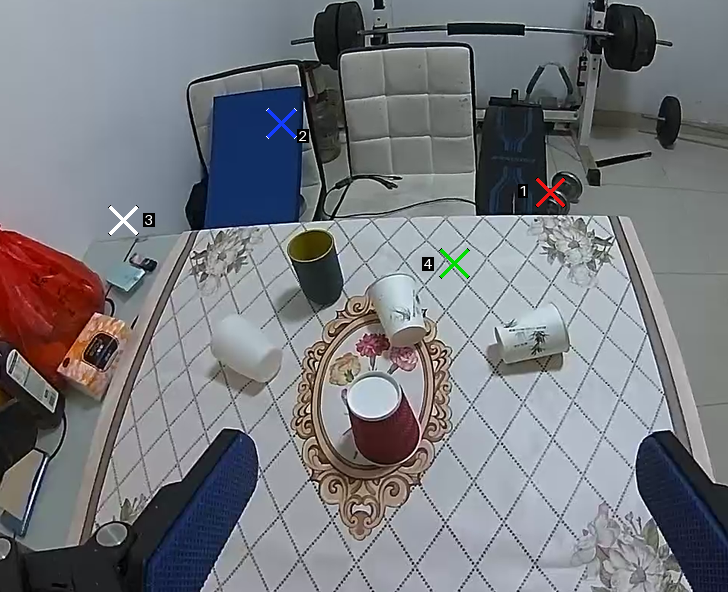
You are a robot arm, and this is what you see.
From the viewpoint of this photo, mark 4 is 79.0 centimeters away.
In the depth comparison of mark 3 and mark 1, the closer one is mark 3.
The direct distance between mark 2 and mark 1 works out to 118.1 centimeters.
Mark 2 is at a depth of 135.3 centimeters.
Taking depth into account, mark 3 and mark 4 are 92.6 centimeters apart.
